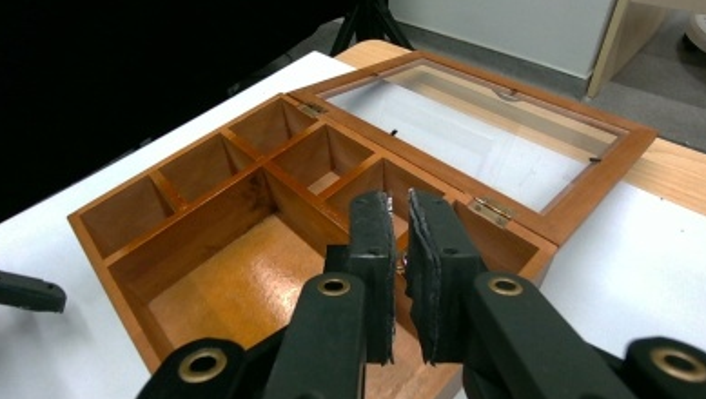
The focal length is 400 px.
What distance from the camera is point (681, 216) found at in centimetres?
27.1

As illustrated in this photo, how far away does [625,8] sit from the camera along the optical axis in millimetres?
1118

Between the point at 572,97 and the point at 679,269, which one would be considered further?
the point at 572,97

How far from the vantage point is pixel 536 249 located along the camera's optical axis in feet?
0.704

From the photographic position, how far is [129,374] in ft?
0.830

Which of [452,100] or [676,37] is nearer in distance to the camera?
[452,100]

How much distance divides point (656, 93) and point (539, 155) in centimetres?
135.5

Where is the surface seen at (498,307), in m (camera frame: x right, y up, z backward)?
(0.023, -0.017, -0.062)

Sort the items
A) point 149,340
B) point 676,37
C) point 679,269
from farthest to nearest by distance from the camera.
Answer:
point 676,37 > point 679,269 > point 149,340

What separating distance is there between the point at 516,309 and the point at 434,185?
0.197 meters

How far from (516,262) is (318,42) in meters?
1.869

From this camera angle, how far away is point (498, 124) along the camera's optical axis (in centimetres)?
35.9

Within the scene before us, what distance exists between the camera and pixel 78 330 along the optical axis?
28.0 cm

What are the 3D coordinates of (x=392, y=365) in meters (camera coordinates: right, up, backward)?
(0.024, -0.098, -0.232)

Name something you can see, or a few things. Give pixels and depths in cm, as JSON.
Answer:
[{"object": "lid", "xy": [485, 135], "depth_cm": 35.2}, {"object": "box", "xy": [122, 253], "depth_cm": 25.3}]

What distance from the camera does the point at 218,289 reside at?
282 mm

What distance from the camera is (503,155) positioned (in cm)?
33.0

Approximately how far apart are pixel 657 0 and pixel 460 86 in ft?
3.495
